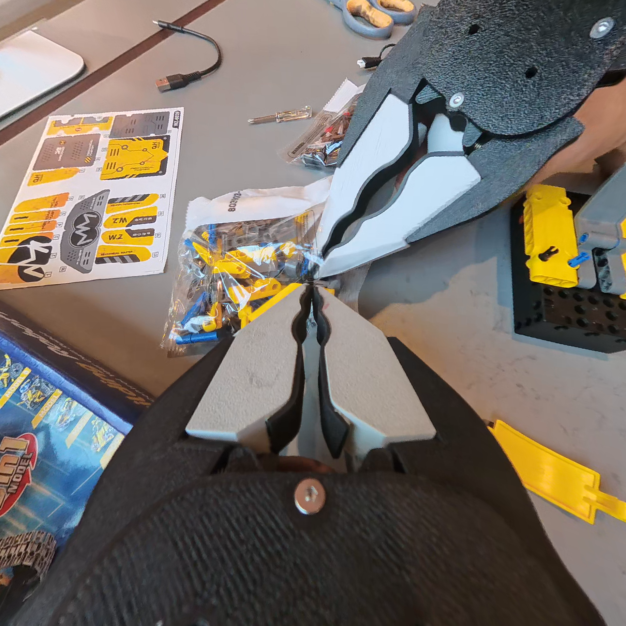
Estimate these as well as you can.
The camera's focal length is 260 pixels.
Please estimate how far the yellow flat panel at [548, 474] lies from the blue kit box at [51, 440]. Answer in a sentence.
Measured in 3D, the distance from the yellow flat panel at [548, 474] to the blue kit box at [51, 440] is 10.3 inches.

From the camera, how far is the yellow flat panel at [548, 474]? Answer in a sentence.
The camera is separated from the yellow flat panel at [548, 474] by 5.4 inches.

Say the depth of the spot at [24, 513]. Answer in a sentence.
In this image, the depth of the spot at [24, 513] is roughly 5.0 inches.

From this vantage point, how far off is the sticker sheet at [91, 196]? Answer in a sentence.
The distance between the lens and the sticker sheet at [91, 196] is 8.5 inches.

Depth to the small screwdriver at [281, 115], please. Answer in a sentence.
The small screwdriver at [281, 115] appears at a camera distance of 9.8 inches.

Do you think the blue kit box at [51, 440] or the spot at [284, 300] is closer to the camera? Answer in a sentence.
In the depth comparison of the blue kit box at [51, 440] and the spot at [284, 300], the closer one is the spot at [284, 300].

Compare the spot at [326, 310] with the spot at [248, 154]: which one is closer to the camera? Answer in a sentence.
From the camera's viewpoint, the closer of the spot at [326, 310] and the spot at [248, 154] is the spot at [326, 310].

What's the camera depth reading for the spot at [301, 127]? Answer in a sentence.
The range from the camera to the spot at [301, 127] is 9.8 inches.

